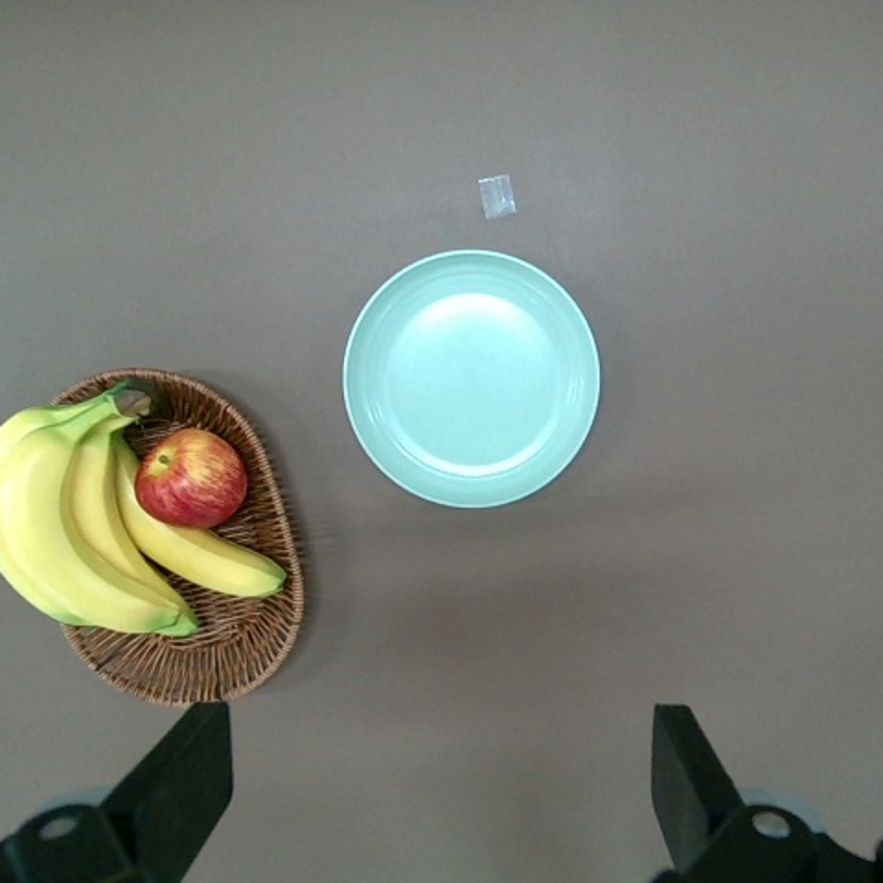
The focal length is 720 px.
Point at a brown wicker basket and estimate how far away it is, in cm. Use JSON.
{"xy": [247, 644], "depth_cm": 60.1}
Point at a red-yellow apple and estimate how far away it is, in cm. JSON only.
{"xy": [192, 479], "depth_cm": 51.9}
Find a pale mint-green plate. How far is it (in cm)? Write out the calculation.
Position in the image: (473, 379)
Edges: (343, 379), (600, 379)
Size in pixels = 600 - 343 = 257 px
Actual size ≈ 19.9 cm
Depth = focal length × actual size / size in pixels = 720 × 19.9 / 257 = 55.8 cm
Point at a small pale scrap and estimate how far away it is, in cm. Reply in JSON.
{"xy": [497, 197], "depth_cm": 55.1}
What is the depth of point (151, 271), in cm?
56.6
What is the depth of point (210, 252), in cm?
56.3
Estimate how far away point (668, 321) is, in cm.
56.2
